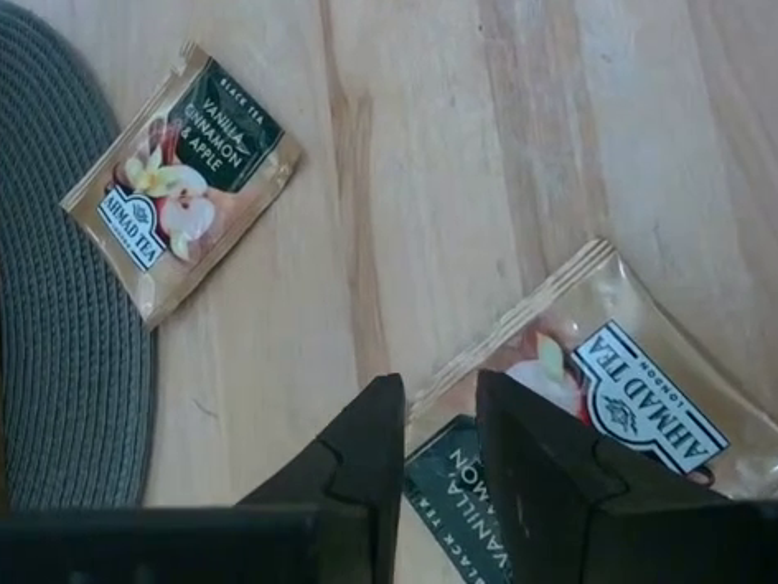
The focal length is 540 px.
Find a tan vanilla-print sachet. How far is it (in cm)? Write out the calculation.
Location: (192, 172)
Opposite edges: (109, 261), (251, 97)
Apparent span = sqrt((251 - 109)**2 + (261 - 97)**2) = 217 px
Real span ~ 7.3 cm
Depth = focal length * real span / apparent span = 540 * 7.3 / 217 = 18.2 cm
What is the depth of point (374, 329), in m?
0.143
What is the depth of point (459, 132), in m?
0.139
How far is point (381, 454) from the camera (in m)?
0.070
